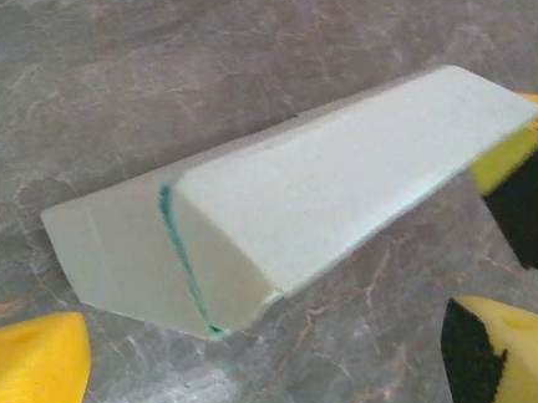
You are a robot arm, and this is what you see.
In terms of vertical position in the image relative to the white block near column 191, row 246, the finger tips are further down.
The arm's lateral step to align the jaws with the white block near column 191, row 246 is 0.6in left.
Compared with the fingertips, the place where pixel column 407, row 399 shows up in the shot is lower.
